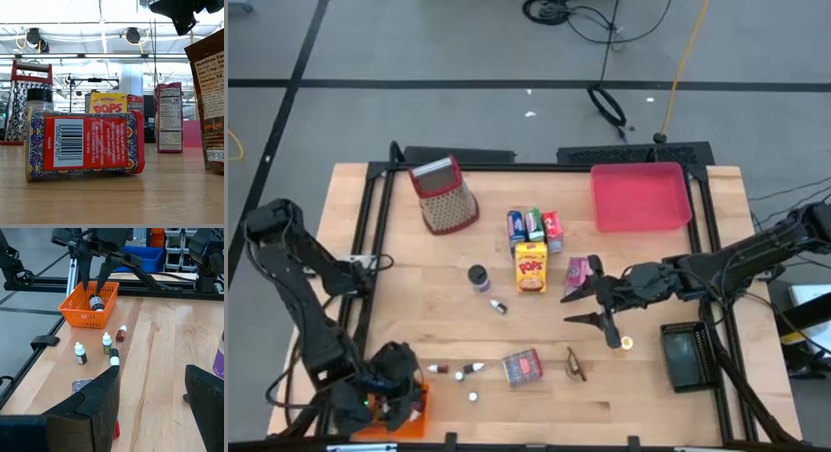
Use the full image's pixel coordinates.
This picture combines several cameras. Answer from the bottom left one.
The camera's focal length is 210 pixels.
(1) Tell me if the bottle at (96,303) is further right than the fingers. (yes/no)
Solution: no
